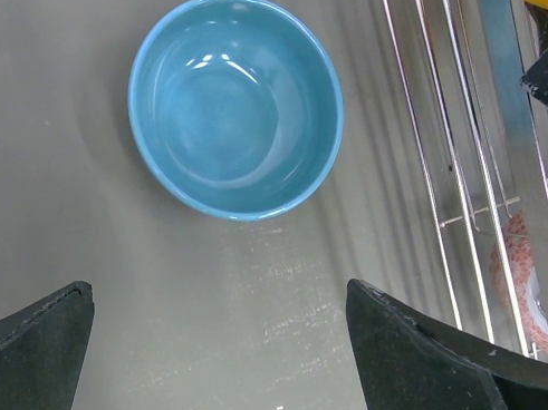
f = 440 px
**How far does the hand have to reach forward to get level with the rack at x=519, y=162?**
around 8.0 cm

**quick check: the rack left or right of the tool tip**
right

